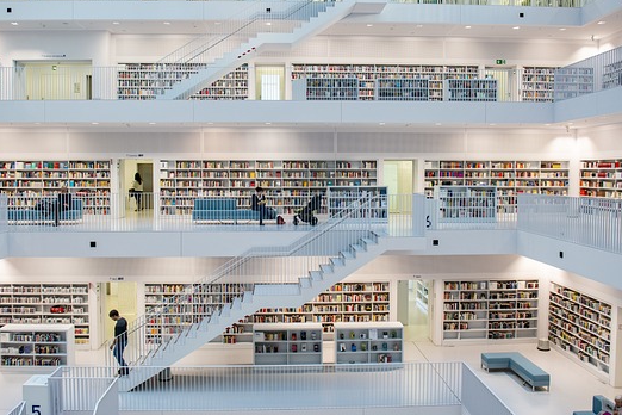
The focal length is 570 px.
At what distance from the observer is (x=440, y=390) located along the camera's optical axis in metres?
10.1

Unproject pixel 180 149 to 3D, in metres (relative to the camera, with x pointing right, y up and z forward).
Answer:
(-3.34, 1.48, 14.41)

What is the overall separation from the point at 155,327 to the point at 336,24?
847 cm

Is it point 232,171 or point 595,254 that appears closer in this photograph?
point 595,254

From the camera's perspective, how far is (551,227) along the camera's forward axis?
1077 centimetres

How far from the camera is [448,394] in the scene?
1007 centimetres

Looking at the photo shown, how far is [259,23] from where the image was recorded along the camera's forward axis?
46.0 feet

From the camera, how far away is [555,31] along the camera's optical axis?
14451 mm

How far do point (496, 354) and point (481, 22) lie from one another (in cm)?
787

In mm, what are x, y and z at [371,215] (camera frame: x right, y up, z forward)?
(1186, -151, 11231)

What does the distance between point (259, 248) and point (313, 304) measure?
128 inches

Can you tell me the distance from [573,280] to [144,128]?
10.7 m

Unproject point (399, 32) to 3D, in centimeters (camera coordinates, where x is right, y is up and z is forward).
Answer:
(230, 452, 1462)

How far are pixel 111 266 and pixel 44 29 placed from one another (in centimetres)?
645

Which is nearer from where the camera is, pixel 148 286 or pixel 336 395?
pixel 336 395

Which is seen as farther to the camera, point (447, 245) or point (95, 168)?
point (95, 168)

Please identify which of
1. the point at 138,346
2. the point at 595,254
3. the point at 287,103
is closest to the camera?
the point at 595,254

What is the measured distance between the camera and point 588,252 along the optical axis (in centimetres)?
927

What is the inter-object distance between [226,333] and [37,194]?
19.7ft

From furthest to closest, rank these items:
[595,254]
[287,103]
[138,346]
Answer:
[287,103]
[138,346]
[595,254]

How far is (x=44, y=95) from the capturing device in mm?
14351

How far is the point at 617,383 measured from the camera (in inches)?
437

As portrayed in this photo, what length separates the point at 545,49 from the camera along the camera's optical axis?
1529 cm
